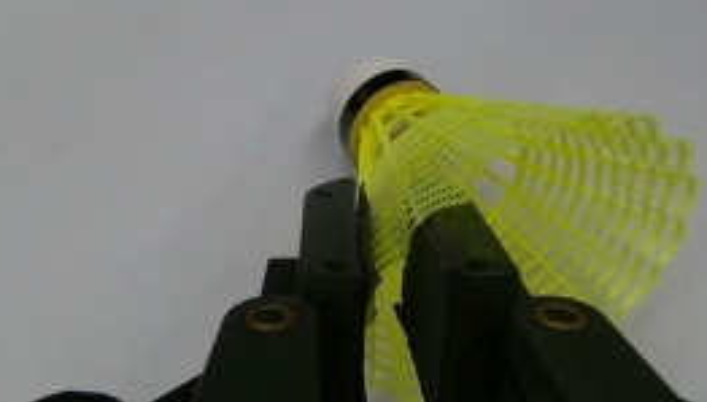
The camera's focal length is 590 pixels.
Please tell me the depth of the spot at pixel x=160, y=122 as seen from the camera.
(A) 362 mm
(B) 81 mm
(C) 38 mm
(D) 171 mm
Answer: (D) 171 mm
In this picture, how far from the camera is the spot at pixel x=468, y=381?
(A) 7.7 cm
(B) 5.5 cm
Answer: (A) 7.7 cm
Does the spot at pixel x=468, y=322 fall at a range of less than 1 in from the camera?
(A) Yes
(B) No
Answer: (B) No
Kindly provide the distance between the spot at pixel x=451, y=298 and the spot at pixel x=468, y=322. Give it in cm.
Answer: 0.4 cm
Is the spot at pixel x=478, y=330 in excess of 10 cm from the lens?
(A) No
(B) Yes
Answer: (A) No
